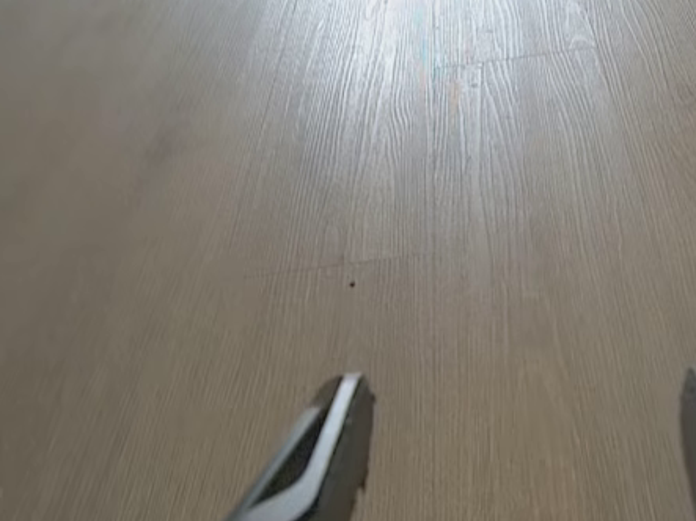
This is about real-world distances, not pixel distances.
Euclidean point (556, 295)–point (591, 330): 4 cm
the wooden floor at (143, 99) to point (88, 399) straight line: 42 cm
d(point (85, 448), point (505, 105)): 47 cm
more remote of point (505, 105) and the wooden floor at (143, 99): the wooden floor at (143, 99)
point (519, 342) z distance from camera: 55 cm
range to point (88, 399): 62 cm
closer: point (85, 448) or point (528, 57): point (85, 448)
